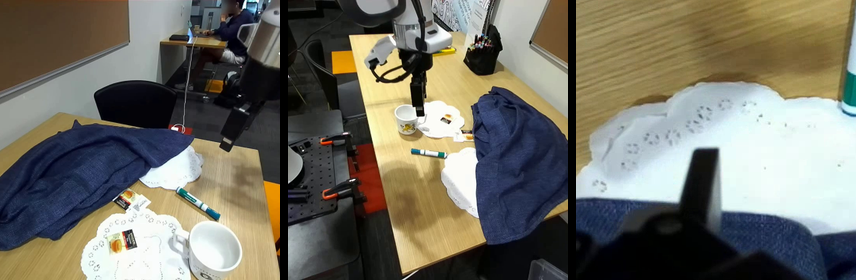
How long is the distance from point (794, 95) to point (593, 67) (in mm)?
142

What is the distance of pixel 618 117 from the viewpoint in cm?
42.6

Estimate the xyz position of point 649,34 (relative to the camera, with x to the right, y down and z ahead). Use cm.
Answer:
(-4.4, -7.2, 39.0)

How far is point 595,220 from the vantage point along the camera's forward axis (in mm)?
471

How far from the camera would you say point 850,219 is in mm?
454

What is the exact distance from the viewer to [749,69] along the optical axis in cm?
39.5

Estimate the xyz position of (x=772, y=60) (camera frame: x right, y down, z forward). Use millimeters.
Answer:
(39, -54, 389)

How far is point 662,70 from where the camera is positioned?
40.4cm

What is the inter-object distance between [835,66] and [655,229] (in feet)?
0.96

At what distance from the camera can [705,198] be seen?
0.13 metres

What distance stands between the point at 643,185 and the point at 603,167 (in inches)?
1.32

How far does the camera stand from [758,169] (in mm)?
438

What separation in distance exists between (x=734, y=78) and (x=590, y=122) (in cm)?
11.5

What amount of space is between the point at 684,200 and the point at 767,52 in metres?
0.27

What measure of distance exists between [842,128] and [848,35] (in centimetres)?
7.3

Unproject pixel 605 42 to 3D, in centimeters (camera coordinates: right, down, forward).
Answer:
(-7.5, -6.7, 39.8)

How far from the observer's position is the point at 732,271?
95 millimetres

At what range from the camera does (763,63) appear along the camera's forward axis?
0.39 m
